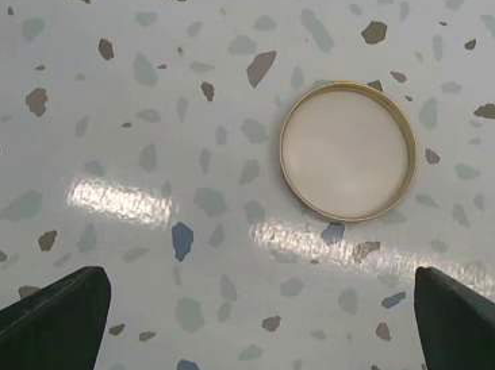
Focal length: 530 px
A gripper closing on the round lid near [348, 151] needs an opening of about 0.09 m.
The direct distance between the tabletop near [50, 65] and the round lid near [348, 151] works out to 0.18 m.
